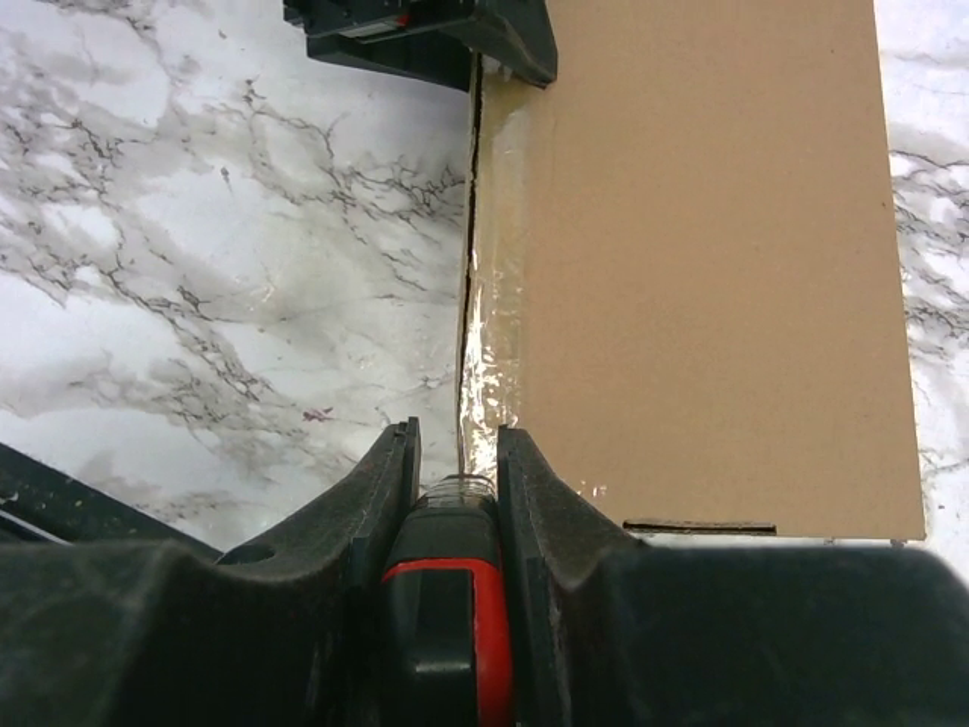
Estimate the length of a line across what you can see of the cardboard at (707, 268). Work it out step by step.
True span ≈ 18.1 cm
Edge pixels: (470, 268), (898, 268)
Span in pixels = 898 − 470 = 428 px
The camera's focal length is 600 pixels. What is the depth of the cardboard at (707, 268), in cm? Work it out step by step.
Distance from the camera = focal length × true span / span in pixels = 600 × 18.1 / 428 = 25.4 cm
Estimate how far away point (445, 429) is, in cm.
29.0
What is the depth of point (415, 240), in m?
0.307
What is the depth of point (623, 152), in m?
0.253
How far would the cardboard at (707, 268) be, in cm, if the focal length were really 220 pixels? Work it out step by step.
Distance from the camera = focal length × true span / span in pixels = 220 × 18.1 / 428 = 9.3 cm
